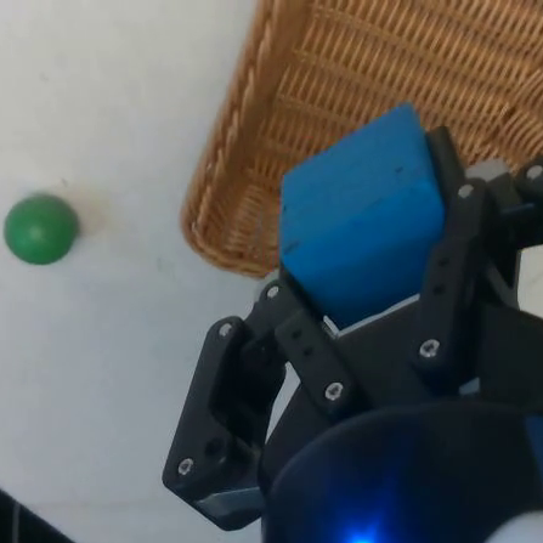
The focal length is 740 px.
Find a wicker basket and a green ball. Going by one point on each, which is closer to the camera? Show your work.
Wicker basket: at (467, 85), depth ≈ 41.3 cm
Green ball: at (41, 227), depth ≈ 46.3 cm
Comparison: 41.3 < 46.3
Closer: wicker basket
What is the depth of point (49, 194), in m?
0.487
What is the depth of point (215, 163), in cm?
39.1
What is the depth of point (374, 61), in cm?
40.5
